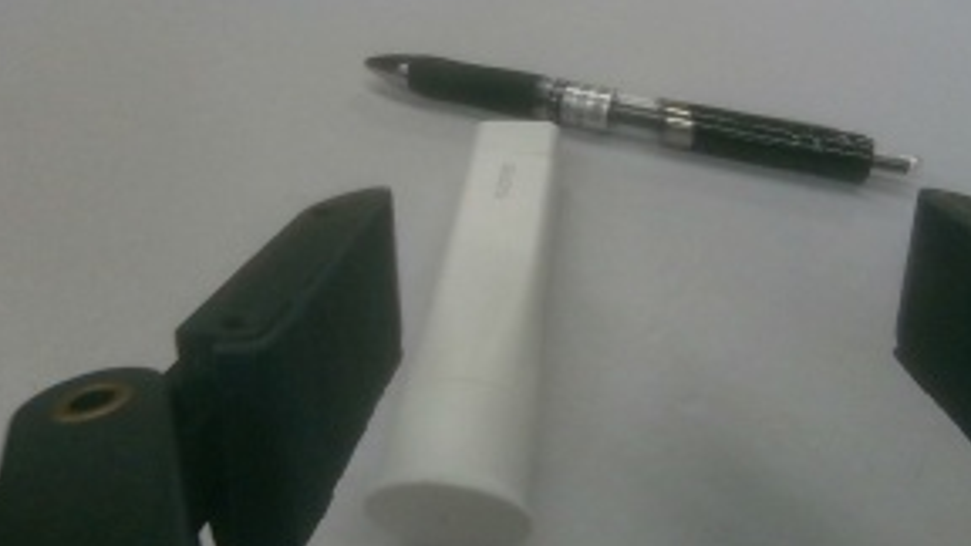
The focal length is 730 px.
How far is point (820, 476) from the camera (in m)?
0.133
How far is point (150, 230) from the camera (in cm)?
18.2
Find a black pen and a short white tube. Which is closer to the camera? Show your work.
Black pen: at (638, 116), depth ≈ 19.3 cm
Short white tube: at (473, 328), depth ≈ 13.0 cm
Compare the depths: 13.0 < 19.3
Answer: short white tube
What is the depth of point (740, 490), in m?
0.133
